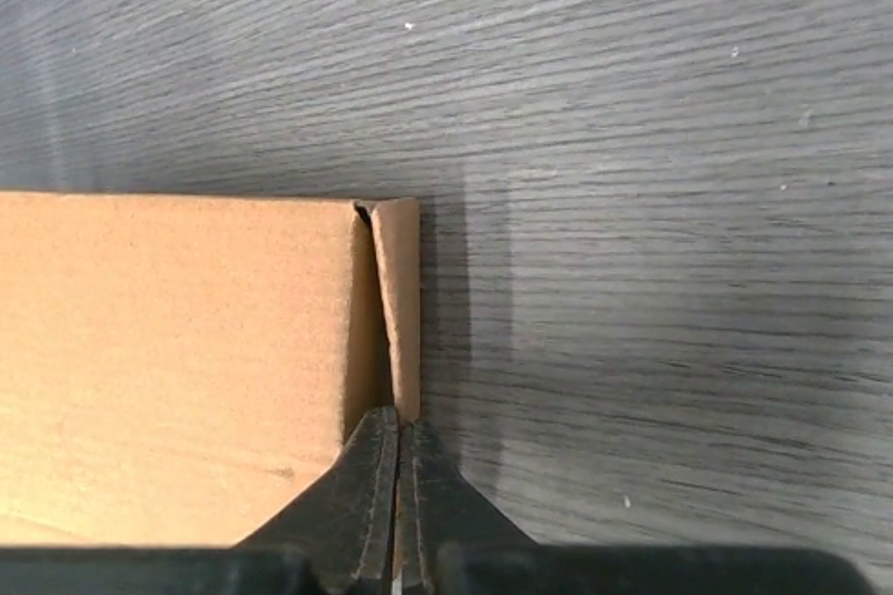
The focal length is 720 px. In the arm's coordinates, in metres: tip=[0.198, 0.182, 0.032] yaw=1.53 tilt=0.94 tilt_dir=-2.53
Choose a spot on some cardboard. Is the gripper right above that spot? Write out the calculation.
Cardboard: pixel (187, 349)
Going straight down, the gripper lands at: (455, 411)
Gap right in the image ≈ -0.042 m
Gap up in the image ≈ 0.015 m
Image right, in the arm's axes = (cos(yaw), sin(yaw)) = (cos(1.53), sin(1.53)) = (0.041, 0.999)
Image up, in the arm's axes = (-sin(yaw), cos(yaw)) = (-0.999, 0.041)
Move = gap right × image right + gap up × image up = -0.042 × (0.041, 0.999) + 0.015 × (-0.999, 0.041) = (-0.017, -0.041) m
New position = tip + move = (0.198, 0.182) + (-0.017, -0.041) = (0.181, 0.141) m
Distance to move = √((-0.017)² + (-0.041)²) = 0.044 m
Lined up (within 0.02 m)? 0.044 ≥ 0.02, so no
